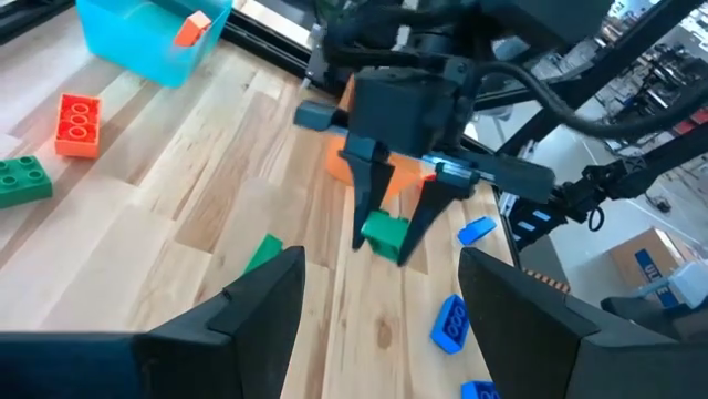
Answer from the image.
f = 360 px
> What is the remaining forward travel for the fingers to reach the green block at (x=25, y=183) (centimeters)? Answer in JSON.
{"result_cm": 18.1}
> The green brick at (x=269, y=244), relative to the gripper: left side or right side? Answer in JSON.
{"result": "left"}
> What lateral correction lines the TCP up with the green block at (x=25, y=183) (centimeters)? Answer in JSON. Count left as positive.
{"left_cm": 28.2}
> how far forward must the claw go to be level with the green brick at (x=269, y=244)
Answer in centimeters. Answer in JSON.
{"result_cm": 22.1}
